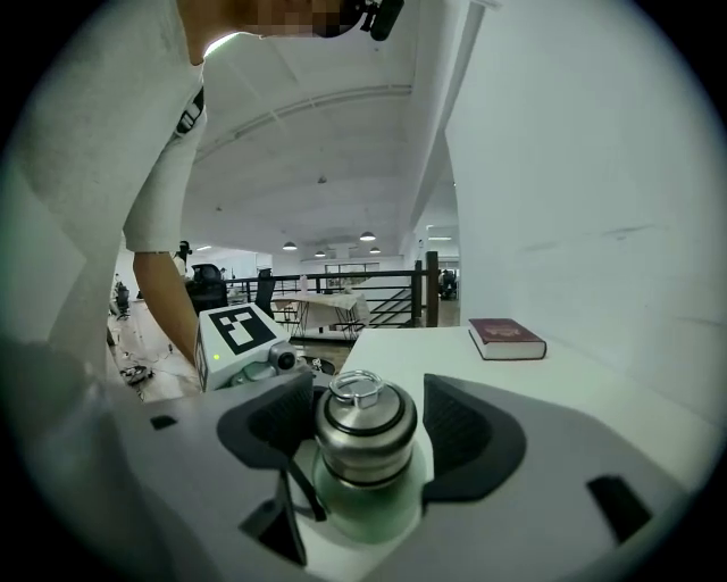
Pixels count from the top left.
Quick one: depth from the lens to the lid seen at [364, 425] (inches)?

2.5 inches

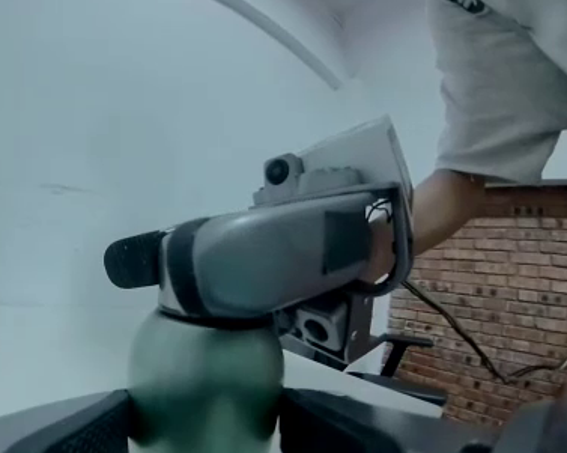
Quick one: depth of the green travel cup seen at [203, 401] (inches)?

2.1 inches

